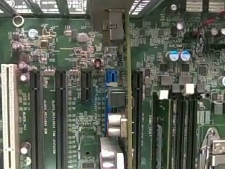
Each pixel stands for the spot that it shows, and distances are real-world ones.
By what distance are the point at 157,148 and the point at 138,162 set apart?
1.9 centimetres

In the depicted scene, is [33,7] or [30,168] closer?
[33,7]

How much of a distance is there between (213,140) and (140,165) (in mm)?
67

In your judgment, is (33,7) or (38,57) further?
(38,57)

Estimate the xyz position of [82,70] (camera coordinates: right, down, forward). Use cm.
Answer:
(-2.4, -1.1, 22.7)

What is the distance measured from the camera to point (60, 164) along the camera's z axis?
0.770 feet

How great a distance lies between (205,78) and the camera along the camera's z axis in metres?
0.248

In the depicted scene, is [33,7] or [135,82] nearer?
[33,7]

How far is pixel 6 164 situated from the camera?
0.714ft

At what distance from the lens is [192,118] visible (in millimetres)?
244

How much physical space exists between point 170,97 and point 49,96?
3.85 inches

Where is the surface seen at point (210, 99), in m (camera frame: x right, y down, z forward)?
(0.083, 0.013, 0.248)

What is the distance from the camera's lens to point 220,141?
24.7 cm

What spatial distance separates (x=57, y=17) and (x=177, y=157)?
15.3 centimetres

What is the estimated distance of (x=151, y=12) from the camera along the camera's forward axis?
241mm

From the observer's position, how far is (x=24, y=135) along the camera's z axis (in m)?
0.232

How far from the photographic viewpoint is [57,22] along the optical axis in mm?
234

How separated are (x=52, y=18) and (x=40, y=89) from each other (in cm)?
5.9

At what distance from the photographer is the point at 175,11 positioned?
0.789 feet

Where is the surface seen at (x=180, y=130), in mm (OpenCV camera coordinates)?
(57, 39, 244)

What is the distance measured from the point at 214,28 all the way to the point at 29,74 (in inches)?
5.98
